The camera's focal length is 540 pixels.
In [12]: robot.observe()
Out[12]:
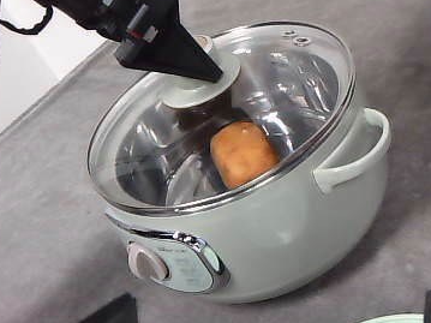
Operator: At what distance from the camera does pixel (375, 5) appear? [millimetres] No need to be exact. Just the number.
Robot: 756
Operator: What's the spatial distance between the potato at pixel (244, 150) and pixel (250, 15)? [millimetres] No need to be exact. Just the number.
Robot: 484
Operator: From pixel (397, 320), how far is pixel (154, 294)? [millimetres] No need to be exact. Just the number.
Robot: 243
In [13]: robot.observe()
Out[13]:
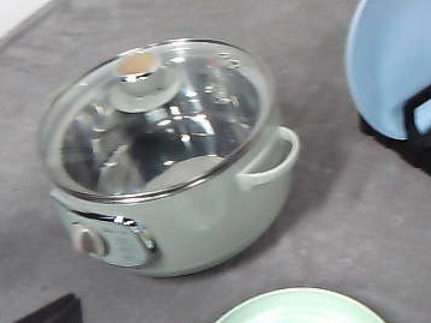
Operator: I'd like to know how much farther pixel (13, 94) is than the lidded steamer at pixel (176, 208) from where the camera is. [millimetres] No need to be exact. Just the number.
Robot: 424
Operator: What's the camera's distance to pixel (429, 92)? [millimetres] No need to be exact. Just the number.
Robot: 578
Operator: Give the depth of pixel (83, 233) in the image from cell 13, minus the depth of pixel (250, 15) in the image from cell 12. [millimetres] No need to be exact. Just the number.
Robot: -381
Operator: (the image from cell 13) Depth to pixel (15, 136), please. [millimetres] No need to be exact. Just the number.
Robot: 822
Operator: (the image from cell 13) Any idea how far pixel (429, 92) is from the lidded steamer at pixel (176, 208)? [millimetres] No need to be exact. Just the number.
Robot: 309
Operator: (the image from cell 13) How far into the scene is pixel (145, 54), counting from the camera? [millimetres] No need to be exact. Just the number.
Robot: 532
